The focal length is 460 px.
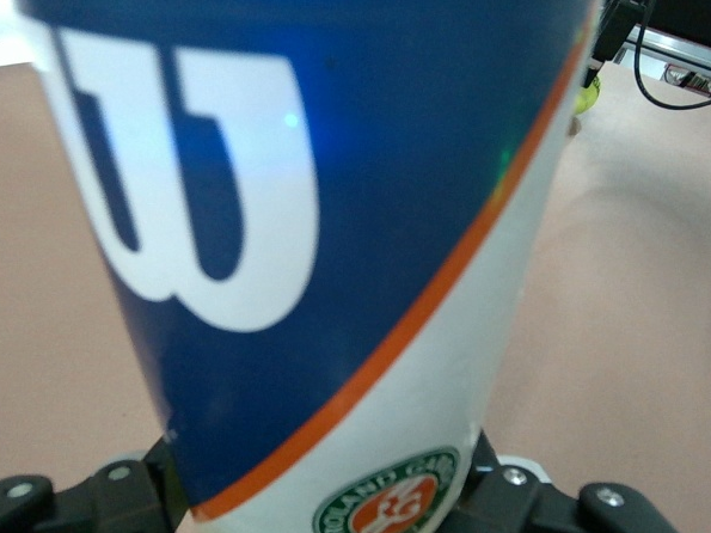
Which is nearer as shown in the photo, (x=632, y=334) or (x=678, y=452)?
(x=678, y=452)

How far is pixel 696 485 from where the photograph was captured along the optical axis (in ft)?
0.78

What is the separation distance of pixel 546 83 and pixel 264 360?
0.06m

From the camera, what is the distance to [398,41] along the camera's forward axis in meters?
0.06

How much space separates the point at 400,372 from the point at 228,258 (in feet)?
0.11

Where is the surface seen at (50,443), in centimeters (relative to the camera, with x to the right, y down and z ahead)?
(-12.9, 7.5, 19.7)

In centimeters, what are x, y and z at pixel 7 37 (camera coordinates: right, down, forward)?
(-37.4, -24.6, 49.9)

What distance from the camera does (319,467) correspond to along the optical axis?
0.09 m

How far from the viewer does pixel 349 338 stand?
0.07m

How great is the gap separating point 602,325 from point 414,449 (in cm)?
28.0

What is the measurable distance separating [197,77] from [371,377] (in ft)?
0.17

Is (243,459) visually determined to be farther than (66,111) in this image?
Yes

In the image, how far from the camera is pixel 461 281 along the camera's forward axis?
7.5 centimetres

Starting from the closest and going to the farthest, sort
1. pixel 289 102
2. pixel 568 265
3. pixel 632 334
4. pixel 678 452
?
pixel 289 102, pixel 678 452, pixel 632 334, pixel 568 265

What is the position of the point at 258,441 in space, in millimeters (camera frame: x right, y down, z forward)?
(-18, 32, 85)

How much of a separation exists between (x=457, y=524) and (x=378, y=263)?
0.177 ft

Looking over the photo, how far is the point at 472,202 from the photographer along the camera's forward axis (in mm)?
69

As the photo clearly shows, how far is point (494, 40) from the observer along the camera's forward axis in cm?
5.9

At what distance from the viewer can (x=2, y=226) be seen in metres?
0.28

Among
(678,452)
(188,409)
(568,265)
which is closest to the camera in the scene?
(188,409)

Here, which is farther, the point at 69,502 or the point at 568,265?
the point at 568,265

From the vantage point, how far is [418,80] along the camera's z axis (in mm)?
58
